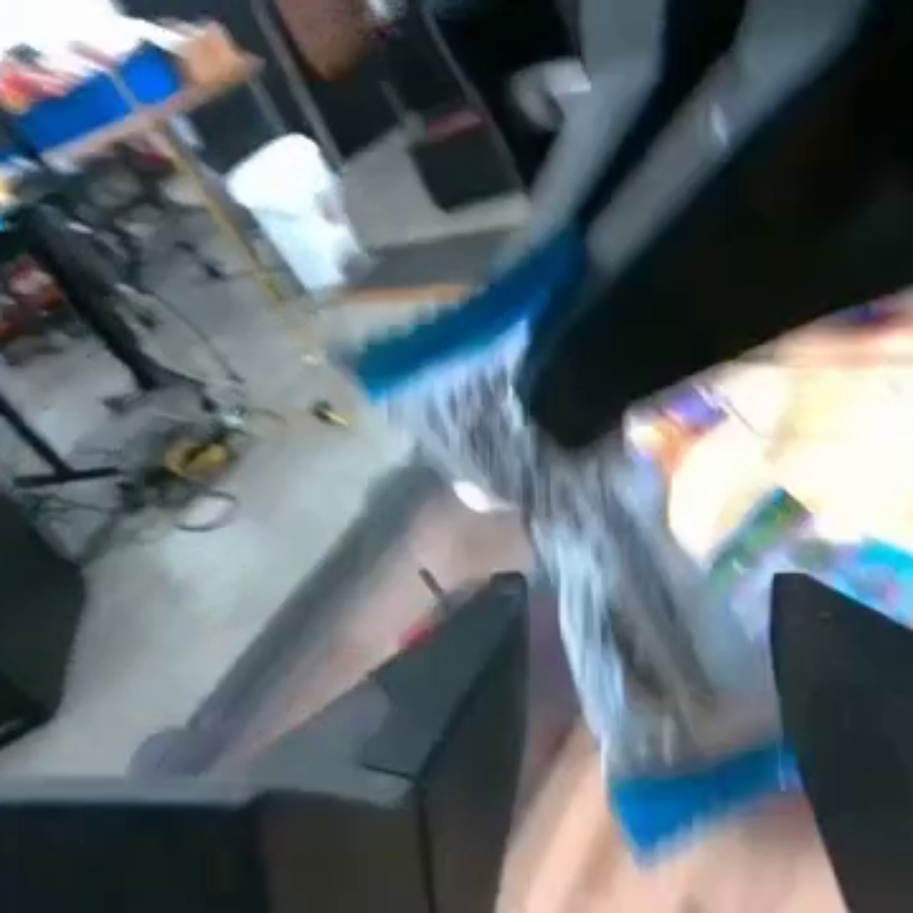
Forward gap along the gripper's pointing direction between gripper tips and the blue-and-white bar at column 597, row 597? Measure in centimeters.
Close to 0.6 centimeters.

